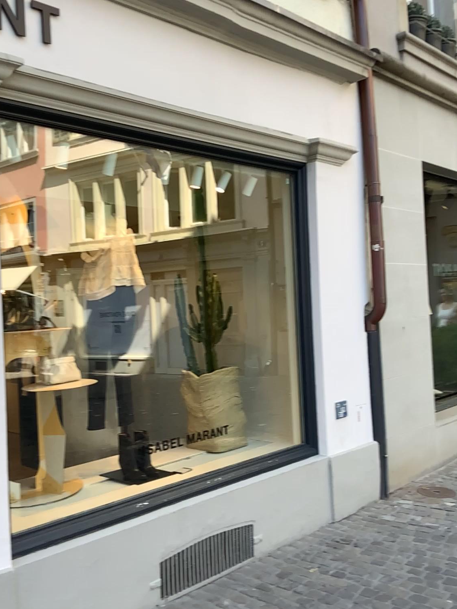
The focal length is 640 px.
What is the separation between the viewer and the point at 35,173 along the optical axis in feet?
13.5

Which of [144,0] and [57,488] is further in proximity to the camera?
[57,488]

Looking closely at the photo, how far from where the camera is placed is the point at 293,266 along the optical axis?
4.63 m

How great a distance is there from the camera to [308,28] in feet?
13.8

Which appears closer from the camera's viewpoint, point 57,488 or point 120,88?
point 120,88

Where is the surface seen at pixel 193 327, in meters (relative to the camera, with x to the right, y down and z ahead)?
(-0.26, 0.17, 4.78)

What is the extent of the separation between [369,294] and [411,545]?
182cm

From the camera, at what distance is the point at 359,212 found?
16.0ft

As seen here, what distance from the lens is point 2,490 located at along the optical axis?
2737 millimetres

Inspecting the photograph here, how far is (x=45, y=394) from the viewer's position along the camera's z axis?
145 inches

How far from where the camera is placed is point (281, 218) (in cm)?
499

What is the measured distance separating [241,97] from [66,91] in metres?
1.29

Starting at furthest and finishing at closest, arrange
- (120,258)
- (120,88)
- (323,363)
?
(323,363) > (120,258) > (120,88)

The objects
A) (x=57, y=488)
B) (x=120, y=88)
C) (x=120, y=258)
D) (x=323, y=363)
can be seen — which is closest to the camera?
(x=120, y=88)

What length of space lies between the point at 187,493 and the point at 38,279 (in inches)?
75.7

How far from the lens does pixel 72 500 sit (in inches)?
130

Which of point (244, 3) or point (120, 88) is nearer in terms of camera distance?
point (120, 88)

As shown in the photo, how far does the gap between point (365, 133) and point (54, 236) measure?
7.98ft

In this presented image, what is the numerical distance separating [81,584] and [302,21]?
3509 millimetres

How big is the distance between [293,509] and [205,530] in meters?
0.80

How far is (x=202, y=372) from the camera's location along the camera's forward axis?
4726mm

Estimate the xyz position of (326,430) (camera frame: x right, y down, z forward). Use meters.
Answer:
(0.68, 0.88, 4.53)

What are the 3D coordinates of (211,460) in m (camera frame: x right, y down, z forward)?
(-0.11, 1.03, 4.25)
